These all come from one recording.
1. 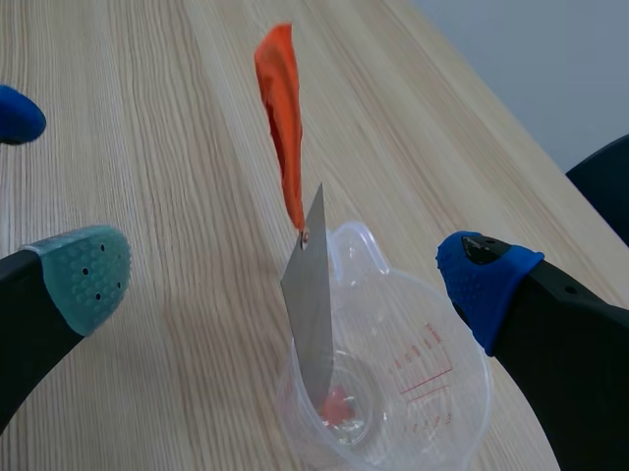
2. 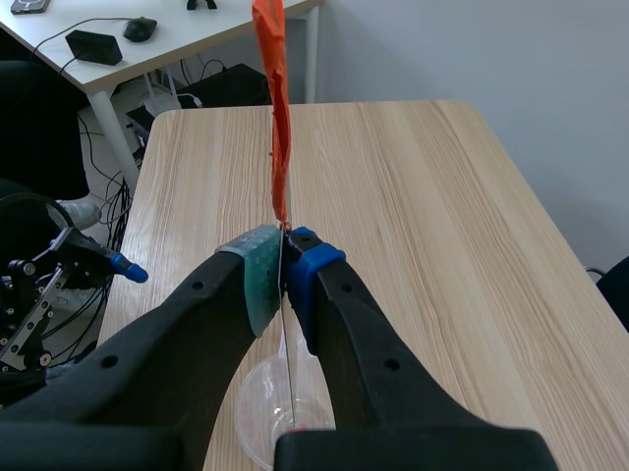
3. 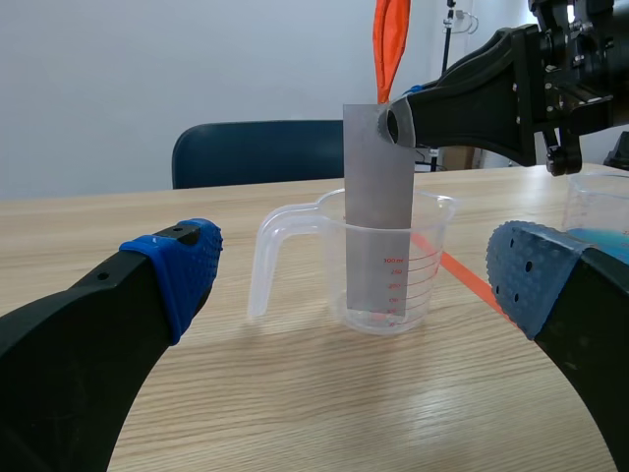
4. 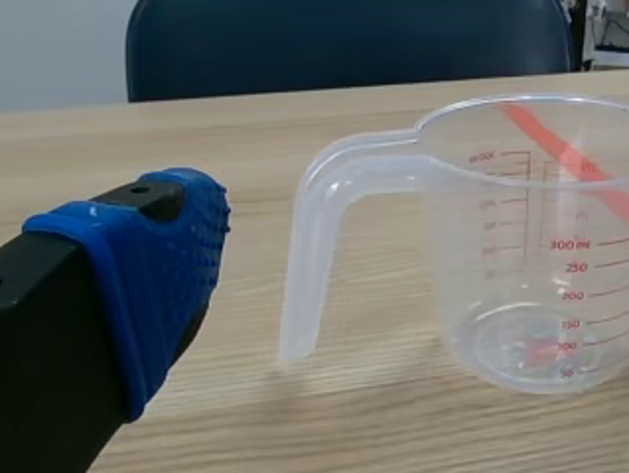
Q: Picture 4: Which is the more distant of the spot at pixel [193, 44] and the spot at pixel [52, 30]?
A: spot at pixel [52, 30]
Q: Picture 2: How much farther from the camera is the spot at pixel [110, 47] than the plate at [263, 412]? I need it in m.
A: 0.370
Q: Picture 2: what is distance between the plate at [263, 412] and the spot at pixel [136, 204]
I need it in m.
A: 0.351
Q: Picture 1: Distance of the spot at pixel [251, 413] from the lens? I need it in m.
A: 0.216
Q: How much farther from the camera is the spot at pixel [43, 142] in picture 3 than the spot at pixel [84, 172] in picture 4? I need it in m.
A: 0.428
